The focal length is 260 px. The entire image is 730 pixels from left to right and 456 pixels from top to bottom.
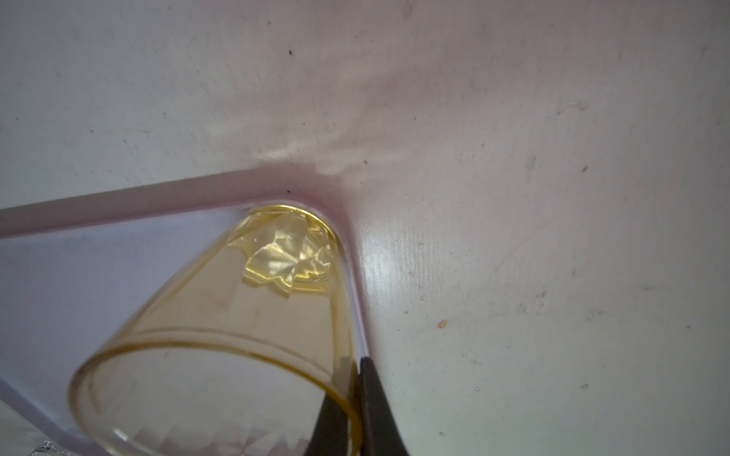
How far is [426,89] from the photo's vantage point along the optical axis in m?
0.12

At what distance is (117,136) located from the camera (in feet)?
0.45

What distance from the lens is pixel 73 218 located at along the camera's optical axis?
0.16 meters

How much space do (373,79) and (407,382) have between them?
209 mm

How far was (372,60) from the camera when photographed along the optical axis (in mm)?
112

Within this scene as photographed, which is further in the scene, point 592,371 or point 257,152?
point 592,371

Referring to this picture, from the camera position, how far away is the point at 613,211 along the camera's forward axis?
13.3 cm

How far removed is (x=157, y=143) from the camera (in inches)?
5.37

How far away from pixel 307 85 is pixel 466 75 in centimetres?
7.1

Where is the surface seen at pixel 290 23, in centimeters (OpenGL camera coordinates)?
(-2.6, 8.1, -10.9)

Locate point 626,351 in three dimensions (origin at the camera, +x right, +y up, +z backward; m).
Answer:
(0.190, -0.080, -0.176)

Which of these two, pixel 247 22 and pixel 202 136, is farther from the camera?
pixel 202 136

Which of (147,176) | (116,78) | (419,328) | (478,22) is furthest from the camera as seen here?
(419,328)

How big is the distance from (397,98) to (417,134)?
0.02 metres

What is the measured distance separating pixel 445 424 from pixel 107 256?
0.981 ft

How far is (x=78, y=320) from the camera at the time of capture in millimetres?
206

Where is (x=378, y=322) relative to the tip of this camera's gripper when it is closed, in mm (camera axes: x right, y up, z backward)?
(21, -13, -88)

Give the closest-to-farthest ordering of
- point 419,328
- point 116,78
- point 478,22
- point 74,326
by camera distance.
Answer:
1. point 478,22
2. point 116,78
3. point 419,328
4. point 74,326

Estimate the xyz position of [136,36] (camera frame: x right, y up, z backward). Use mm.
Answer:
(-96, 81, -115)

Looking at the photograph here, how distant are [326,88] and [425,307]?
13.9cm

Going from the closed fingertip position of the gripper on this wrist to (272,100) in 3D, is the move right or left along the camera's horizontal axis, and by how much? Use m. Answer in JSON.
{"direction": "left", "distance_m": 0.036}

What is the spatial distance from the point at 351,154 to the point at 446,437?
0.27 metres

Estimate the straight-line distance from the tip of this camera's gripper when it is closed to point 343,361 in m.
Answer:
0.005

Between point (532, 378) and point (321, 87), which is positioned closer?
point (321, 87)

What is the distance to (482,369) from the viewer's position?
19.7 centimetres

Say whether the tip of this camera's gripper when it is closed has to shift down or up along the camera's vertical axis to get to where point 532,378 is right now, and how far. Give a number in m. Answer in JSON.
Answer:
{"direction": "down", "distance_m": 0.058}

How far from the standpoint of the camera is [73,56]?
4.76 inches
